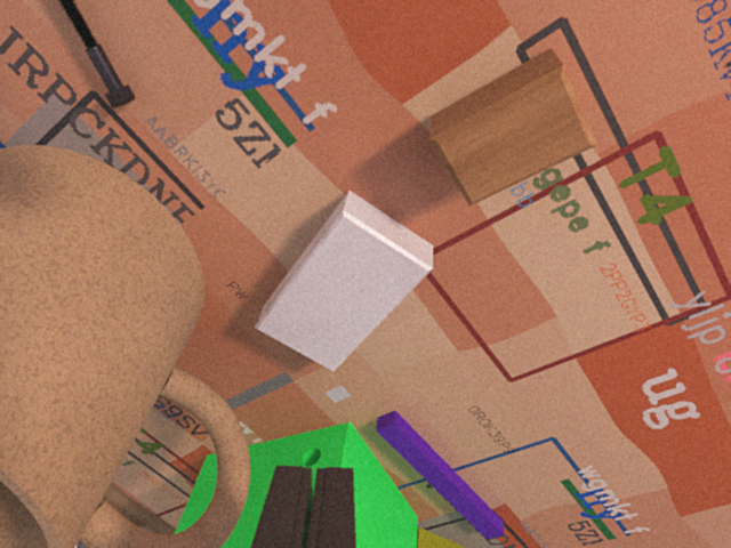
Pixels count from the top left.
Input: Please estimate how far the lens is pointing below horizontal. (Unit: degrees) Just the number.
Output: 54
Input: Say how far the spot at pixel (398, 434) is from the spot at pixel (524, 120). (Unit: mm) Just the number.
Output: 123
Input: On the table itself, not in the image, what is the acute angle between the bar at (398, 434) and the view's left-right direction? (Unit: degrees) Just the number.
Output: 53
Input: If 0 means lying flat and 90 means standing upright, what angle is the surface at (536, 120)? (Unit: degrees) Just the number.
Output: 0
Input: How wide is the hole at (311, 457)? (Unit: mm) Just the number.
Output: 8
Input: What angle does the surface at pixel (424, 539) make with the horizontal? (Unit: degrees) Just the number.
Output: 90
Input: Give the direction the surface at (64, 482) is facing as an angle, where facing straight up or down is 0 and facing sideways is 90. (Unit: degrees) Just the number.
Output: 90
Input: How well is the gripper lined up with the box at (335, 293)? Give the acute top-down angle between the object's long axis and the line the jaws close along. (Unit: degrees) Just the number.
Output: 57
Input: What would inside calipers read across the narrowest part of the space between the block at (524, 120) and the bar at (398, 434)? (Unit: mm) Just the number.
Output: 94
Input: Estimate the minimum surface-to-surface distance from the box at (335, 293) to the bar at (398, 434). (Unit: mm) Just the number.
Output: 36
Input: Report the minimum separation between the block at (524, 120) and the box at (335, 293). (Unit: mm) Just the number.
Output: 22
